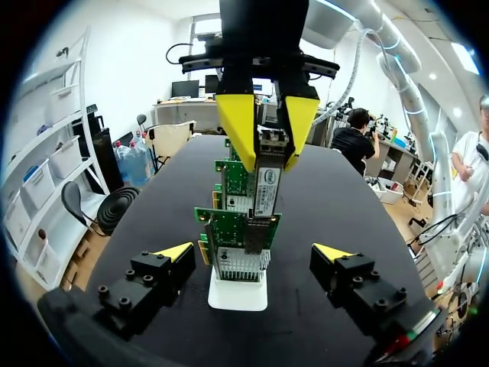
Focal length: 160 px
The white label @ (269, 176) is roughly 1 cm across.
